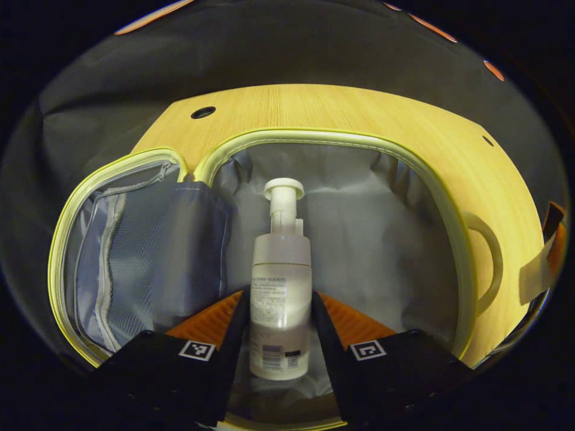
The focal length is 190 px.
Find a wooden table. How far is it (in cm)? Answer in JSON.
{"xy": [351, 111], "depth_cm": 31.4}
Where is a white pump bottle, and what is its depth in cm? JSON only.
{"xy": [281, 281], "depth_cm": 11.9}
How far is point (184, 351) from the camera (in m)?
0.057
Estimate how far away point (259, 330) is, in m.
0.109
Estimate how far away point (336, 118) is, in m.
0.305
